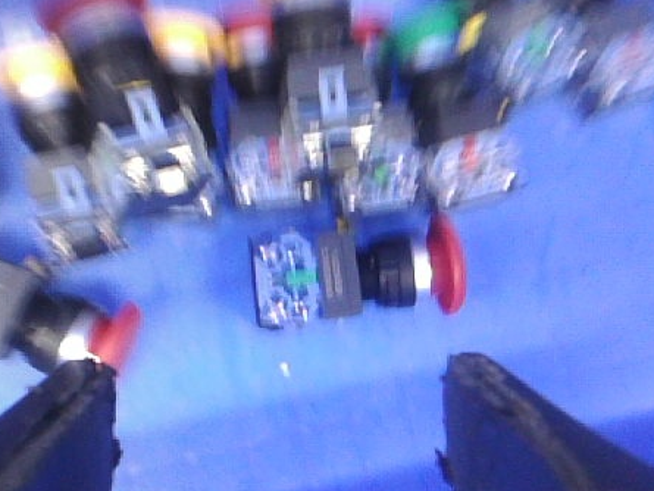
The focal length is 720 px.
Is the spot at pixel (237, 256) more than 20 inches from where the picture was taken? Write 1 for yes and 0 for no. 0
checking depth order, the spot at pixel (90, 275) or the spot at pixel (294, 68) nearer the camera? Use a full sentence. In the depth comparison of the spot at pixel (90, 275) and the spot at pixel (294, 68), the closer one is the spot at pixel (294, 68).
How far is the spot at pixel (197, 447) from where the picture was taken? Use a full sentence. The spot at pixel (197, 447) is at a depth of 11.3 inches.
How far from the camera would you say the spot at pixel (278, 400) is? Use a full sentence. The spot at pixel (278, 400) is at a depth of 11.5 inches.
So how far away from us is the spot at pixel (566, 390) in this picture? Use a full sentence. From where the picture was taken, the spot at pixel (566, 390) is about 12.4 inches away.
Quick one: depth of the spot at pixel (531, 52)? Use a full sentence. The range from the camera to the spot at pixel (531, 52) is 11.5 inches.
